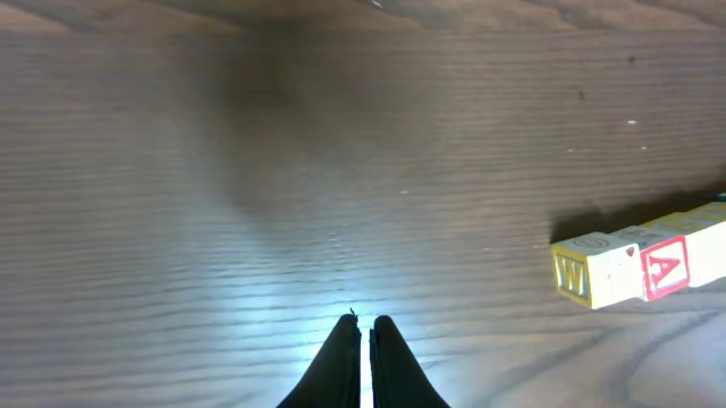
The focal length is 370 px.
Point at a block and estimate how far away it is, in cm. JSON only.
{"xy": [596, 258], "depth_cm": 18.9}
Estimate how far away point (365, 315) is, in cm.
19.9
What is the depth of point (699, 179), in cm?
23.0
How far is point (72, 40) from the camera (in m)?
0.159
